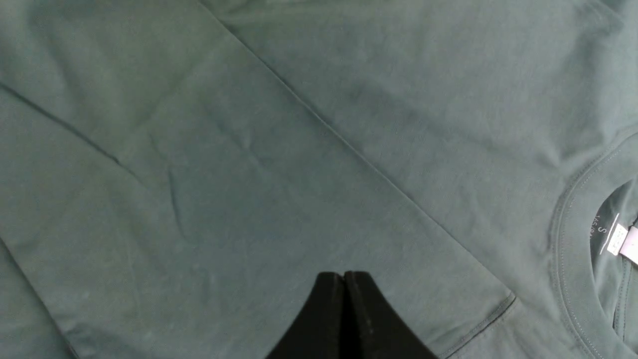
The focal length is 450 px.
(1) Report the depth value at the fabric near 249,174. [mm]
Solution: 279
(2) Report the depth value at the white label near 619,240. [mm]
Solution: 320
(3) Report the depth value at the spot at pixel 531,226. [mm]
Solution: 311
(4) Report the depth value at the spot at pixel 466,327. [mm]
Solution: 303
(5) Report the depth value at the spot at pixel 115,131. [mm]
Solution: 265
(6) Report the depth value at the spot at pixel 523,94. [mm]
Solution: 311
